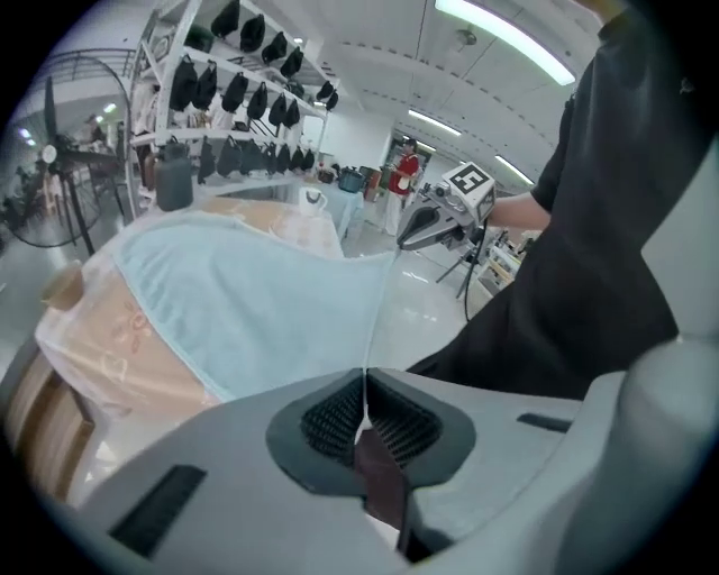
Prompt: Please identify which of the spot at [324, 189] and the spot at [501, 211] is nearest the camera.
Response: the spot at [501, 211]

Prompt: Please identify which of the spot at [226, 259] and the spot at [318, 184] is nearest the camera.
Response: the spot at [226, 259]

Prompt: Please identify which of the spot at [278, 371] and the spot at [293, 311] is nearest the camera.
Response: the spot at [278, 371]

Prompt: Estimate the distance from the camera to the spot at [431, 328]. No need to be exact. Say it as you would aloud.
Response: one thousand five hundred forty-two millimetres

Prompt: How much distance lies between the spot at [293, 311] and the spot at [318, 184], point to point? No need to be exact. Say it as you would aloud.
Response: one thousand eight hundred eighty-nine millimetres

